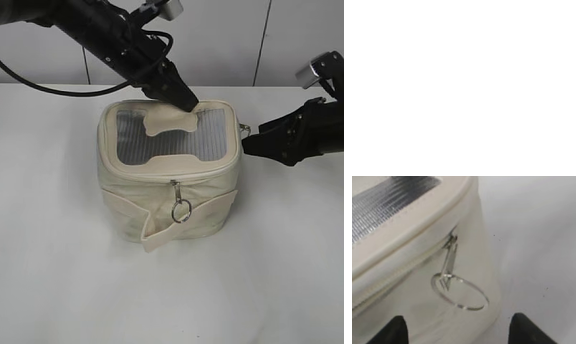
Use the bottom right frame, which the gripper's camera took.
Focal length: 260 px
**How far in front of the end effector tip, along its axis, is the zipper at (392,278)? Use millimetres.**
6 millimetres

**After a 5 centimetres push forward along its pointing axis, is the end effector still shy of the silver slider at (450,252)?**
no

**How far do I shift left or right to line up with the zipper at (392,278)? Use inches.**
left 1.1 inches

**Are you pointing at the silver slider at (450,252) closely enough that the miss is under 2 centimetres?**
no

